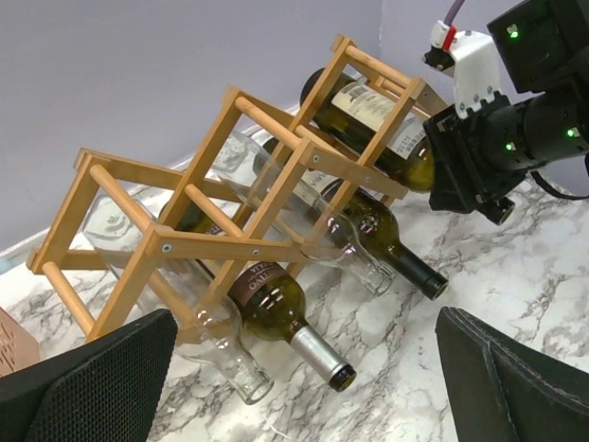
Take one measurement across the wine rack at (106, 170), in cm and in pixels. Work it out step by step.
Actual span ~ 39.6 cm
Edge pixels: (60, 297), (400, 73)
Span in pixels = sqrt((400 - 60)**2 + (297 - 73)**2) = 407 px
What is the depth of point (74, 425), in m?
0.09
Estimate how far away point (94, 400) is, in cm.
9.6
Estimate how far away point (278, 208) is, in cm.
42.5
